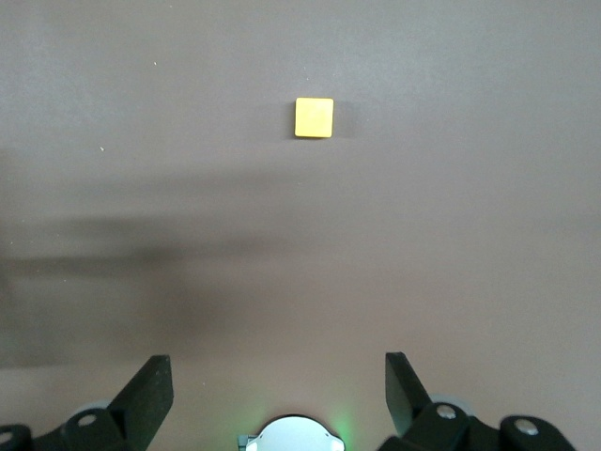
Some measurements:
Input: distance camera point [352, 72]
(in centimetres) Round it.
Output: 51 cm
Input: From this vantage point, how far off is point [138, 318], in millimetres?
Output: 623 mm
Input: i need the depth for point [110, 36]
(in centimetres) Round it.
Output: 50 cm
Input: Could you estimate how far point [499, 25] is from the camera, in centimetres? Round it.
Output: 49 cm
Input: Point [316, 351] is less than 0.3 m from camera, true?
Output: No
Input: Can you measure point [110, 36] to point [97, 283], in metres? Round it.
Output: 0.38 m
